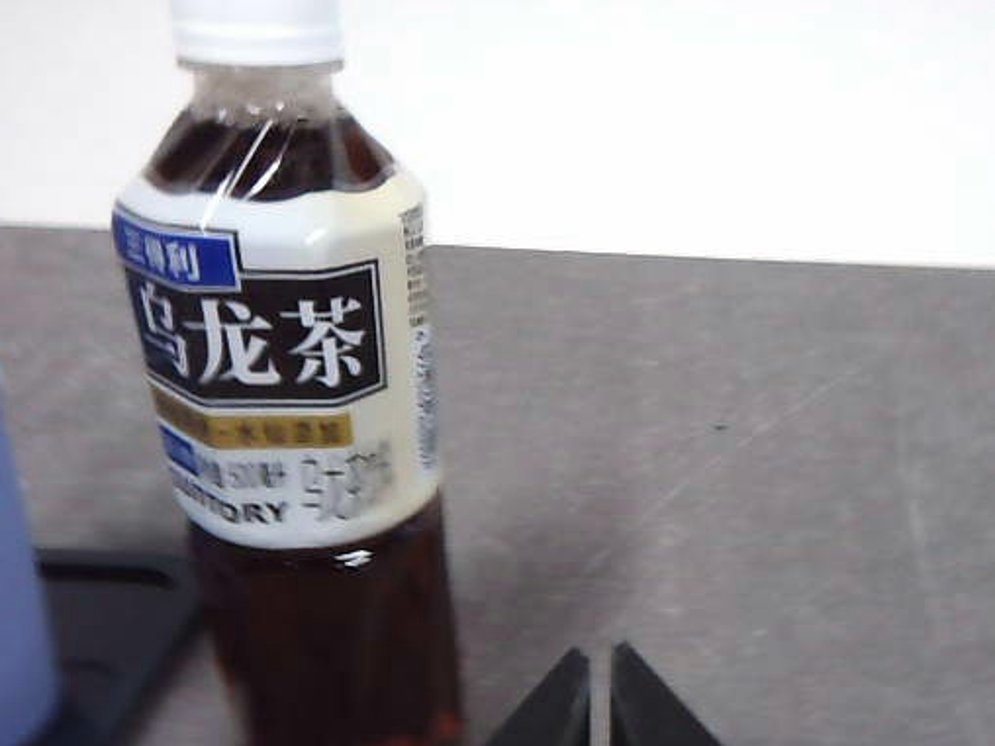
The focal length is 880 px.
**Question:** How far in the gripper's pointing direction does the dark oolong bottle located at [308, 431] lie beyond the fingertips? Use a full sentence.
**Answer:** The dark oolong bottle located at [308, 431] lies ahead of the gripper tips, along the gripper axis, by 8.3 centimeters.

**Question:** Say the move that gets the fingers lined up with the dark oolong bottle located at [308, 431]. Use a full sentence.
**Answer:** Aiming the tool tip at the dark oolong bottle located at [308, 431] without moving forward requires 6.5 centimeters to the left and 0.8 centimeters up.

